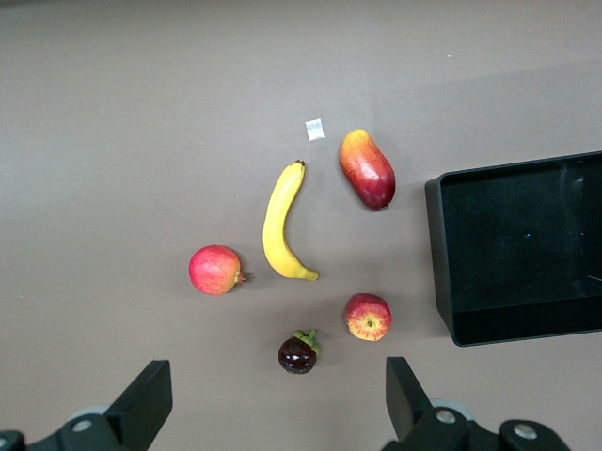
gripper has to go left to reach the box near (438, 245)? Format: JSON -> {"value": false}
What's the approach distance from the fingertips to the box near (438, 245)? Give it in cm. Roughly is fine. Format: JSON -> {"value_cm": 35}
